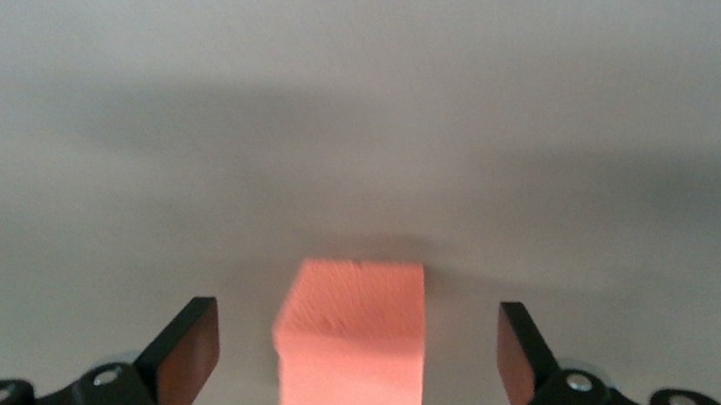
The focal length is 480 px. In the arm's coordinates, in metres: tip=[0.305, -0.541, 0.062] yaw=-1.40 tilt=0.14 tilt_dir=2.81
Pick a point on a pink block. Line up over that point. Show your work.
Pink block: pixel (351, 324)
Spot straight below the gripper: (377, 242)
Offset right in the picture ≈ -0.007 m
Offset up in the picture ≈ -0.017 m
Picture right, in the arm's axes = (cos(yaw), sin(yaw)) = (cos(-1.40), sin(-1.40)) = (0.170, -0.985)
Picture up, in the arm's axes = (-sin(yaw), cos(yaw)) = (0.985, 0.170)
Move = offset right × picture right + offset up × picture up = -0.007 × (0.170, -0.985) + (-0.017) × (0.985, 0.170) = (-0.018, 0.004) m
Goal = tip + move = (0.305, -0.541) + (-0.018, 0.004) = (0.287, -0.537) m
Length of the move = √((-0.018)² + 0.004²) = 0.018 m
Already lined up (within 0.02 m)? 0.018 < 0.02, so yes
